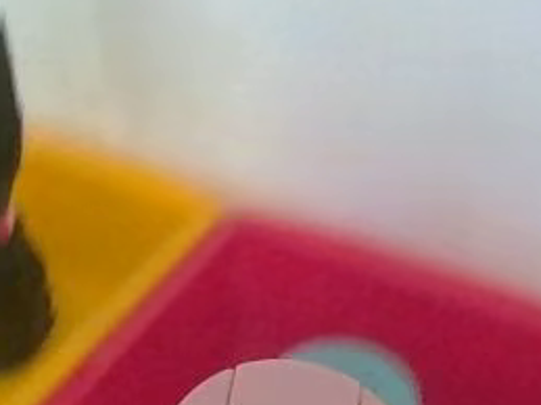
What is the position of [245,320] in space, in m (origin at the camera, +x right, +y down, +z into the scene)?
(-0.012, 0.055, 0.377)

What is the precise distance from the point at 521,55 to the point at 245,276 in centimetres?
14.7

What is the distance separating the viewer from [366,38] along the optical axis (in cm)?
35.2

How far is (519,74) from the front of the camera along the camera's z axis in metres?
0.324

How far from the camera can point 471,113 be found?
344 mm

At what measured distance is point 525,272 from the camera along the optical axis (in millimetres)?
371

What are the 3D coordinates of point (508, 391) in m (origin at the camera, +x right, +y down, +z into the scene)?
(0.099, 0.078, 0.335)

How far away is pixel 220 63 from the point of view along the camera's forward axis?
39.7 cm

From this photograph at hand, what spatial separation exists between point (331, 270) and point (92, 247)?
13.2 centimetres

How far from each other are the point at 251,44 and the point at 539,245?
15.5cm

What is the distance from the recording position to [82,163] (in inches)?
16.06

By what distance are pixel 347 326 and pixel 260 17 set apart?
0.141 metres

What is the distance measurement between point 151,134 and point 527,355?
0.735 feet

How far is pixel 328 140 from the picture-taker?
38.9 cm

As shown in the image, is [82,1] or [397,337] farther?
[82,1]

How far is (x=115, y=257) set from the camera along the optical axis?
1.347 feet

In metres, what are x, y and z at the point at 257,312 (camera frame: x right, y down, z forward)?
(-0.006, 0.051, 0.376)

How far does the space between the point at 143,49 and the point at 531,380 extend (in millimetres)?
240

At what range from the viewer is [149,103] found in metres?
0.431
